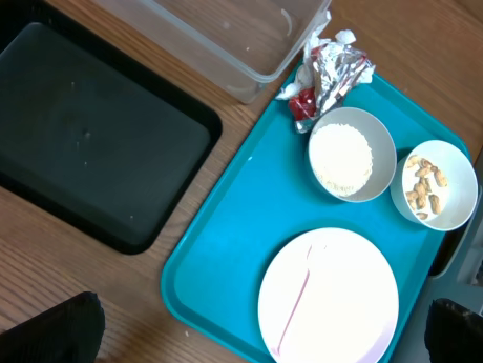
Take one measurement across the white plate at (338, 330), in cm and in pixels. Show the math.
Actual size ≈ 18.2 cm
Opposite edges: (258, 303), (398, 303)
Size in pixels = 398 - 258 = 140 px
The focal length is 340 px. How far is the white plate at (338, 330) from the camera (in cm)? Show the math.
Depth = focal length · actual size / size in pixels = 340 · 18.2 / 140 = 44.2 cm
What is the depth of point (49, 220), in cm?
37.1
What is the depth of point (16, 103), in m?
0.378
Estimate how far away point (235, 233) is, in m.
0.419
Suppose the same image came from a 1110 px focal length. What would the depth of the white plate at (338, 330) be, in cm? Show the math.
Depth = focal length · actual size / size in pixels = 1110 · 18.2 / 140 = 144.3 cm
